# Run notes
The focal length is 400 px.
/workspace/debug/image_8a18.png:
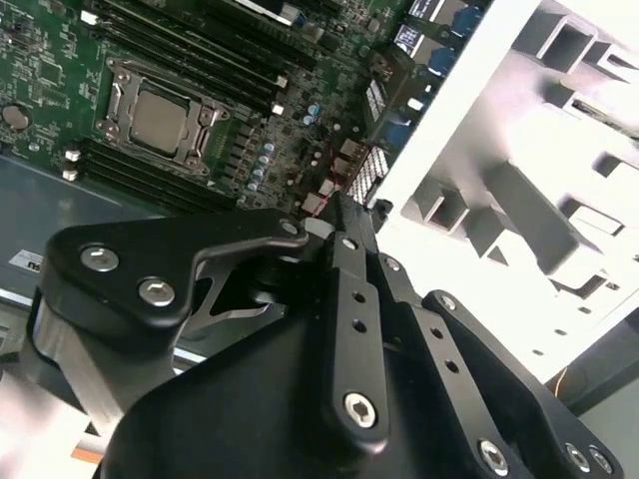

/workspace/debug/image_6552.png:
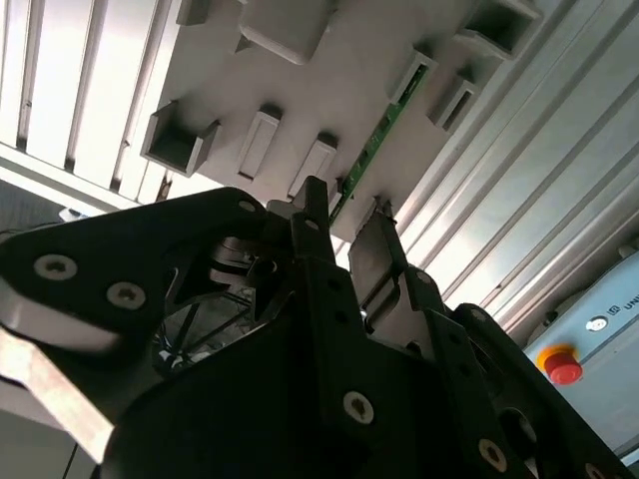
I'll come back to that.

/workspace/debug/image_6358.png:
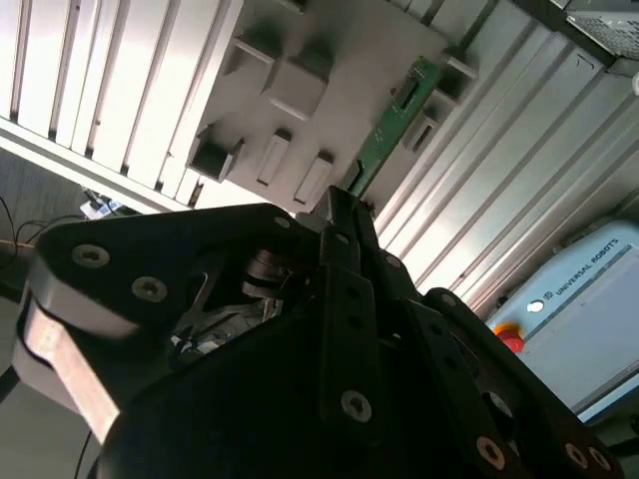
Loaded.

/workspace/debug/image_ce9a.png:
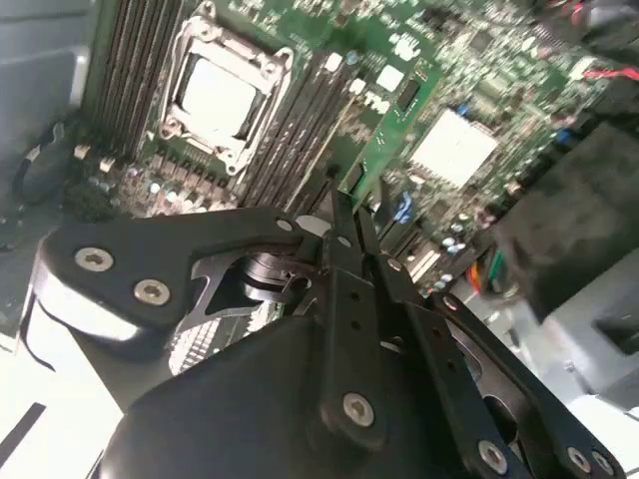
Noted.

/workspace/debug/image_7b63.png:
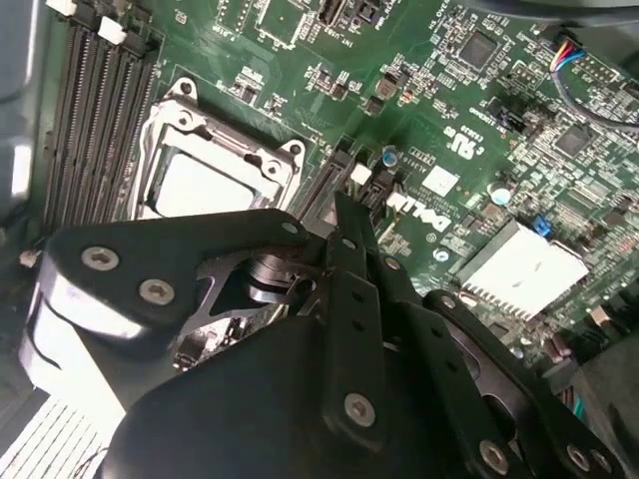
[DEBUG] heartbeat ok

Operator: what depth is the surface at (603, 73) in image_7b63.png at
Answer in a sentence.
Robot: The distance from the camera to the surface at (603, 73) in image_7b63.png comes out to 15.5 cm.
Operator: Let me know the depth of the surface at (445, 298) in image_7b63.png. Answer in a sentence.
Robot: The distance between the lens and the surface at (445, 298) in image_7b63.png is 12.5 cm.
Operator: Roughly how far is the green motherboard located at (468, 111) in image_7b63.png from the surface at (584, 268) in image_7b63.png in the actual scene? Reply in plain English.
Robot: Straight-line distance, the green motherboard located at (468, 111) in image_7b63.png to the surface at (584, 268) in image_7b63.png: 9.8 cm.
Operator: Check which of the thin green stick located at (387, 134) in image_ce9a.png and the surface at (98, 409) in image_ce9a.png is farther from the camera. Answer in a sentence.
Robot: Of the thin green stick located at (387, 134) in image_ce9a.png and the surface at (98, 409) in image_ce9a.png, the more distant from the viewpoint is the thin green stick located at (387, 134) in image_ce9a.png.
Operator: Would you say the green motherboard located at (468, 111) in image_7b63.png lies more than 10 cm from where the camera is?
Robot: yep
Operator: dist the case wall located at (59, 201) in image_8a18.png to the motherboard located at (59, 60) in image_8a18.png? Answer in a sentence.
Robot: The distance separating the case wall located at (59, 201) in image_8a18.png and the motherboard located at (59, 60) in image_8a18.png is roughly 11.5 cm.
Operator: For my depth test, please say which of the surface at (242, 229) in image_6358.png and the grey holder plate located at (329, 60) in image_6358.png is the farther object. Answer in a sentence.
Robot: Of the surface at (242, 229) in image_6358.png and the grey holder plate located at (329, 60) in image_6358.png, the camera is farther from the grey holder plate located at (329, 60) in image_6358.png.
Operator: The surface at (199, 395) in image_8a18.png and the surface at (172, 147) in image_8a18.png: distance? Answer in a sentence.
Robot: Measured in 3D, the distance from the surface at (199, 395) in image_8a18.png to the surface at (172, 147) in image_8a18.png is 31.5 cm.
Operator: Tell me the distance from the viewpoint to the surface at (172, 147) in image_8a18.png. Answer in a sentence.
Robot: The depth of the surface at (172, 147) in image_8a18.png is 34.0 cm.
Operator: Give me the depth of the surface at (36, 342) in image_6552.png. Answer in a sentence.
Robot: The distance from the camera to the surface at (36, 342) in image_6552.png is 6.5 cm.
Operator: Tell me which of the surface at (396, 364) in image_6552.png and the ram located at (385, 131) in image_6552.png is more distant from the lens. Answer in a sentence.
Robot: Of the surface at (396, 364) in image_6552.png and the ram located at (385, 131) in image_6552.png, the one farther from the camera is the ram located at (385, 131) in image_6552.png.
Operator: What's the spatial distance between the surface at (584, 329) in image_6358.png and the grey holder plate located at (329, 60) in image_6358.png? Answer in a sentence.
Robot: The segment joining the surface at (584, 329) in image_6358.png and the grey holder plate located at (329, 60) in image_6358.png has a length of 41.6 cm.
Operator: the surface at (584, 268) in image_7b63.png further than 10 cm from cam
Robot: yep
